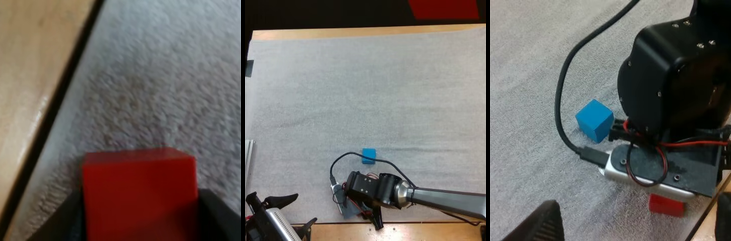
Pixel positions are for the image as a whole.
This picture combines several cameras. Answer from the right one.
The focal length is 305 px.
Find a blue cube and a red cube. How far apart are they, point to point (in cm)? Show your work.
Blue cube: pixel (594, 120), depth ≈ 42.0 cm
Red cube: pixel (666, 205), depth ≈ 34.9 cm
Offset across the image ≈ 13.2 cm
Depth offset = 42.0 - 34.9 = 7.1 cm
Total distance = √(offset across the image² + depth offset²) = √(13.2² + 7.1²) = 15.0 cm
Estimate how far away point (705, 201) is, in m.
0.390
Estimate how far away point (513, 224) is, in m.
0.399
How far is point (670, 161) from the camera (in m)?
0.240
